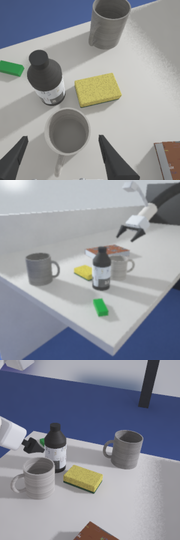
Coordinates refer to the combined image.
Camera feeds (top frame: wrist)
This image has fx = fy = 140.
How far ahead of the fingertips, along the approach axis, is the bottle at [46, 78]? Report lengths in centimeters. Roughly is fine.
Something like 10 cm.
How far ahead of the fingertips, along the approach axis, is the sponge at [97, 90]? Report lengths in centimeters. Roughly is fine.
Something like 17 cm.
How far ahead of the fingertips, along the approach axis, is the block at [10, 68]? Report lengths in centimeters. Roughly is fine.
Something like 24 cm.
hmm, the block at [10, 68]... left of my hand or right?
Left!
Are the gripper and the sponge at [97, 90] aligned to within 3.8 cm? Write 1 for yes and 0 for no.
0
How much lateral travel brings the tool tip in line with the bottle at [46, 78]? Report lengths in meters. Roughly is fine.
Something like 0.03 m left.
